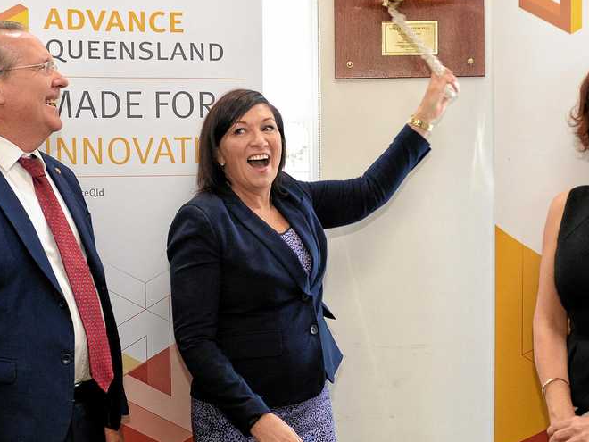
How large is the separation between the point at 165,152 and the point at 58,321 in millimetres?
809

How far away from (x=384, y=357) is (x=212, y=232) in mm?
896

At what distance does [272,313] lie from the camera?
2064 millimetres

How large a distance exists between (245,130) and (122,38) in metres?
0.62

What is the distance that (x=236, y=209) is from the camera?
82.7 inches

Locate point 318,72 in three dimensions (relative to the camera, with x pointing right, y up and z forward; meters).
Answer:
(0.08, 0.48, 2.64)

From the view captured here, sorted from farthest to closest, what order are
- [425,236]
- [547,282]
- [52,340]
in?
[425,236] → [547,282] → [52,340]

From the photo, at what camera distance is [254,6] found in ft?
8.35

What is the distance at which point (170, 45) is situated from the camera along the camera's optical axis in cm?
251

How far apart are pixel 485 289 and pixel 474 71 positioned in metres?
0.69

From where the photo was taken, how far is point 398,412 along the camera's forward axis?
2.65 metres

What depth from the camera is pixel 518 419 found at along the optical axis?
241 cm

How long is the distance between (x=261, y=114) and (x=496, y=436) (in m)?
1.19

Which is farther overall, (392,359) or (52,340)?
(392,359)

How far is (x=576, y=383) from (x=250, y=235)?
3.00ft

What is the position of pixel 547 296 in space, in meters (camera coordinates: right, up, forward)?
(0.69, -0.21, 2.20)

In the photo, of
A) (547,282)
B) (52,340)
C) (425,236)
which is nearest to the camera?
(52,340)

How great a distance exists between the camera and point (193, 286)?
201 cm

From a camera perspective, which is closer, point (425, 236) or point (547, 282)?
point (547, 282)

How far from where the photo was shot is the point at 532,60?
2345 mm

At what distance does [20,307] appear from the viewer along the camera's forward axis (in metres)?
1.82

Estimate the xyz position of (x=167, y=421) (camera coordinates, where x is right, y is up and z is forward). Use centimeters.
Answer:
(-39, -61, 254)

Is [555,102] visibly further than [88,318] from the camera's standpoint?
Yes
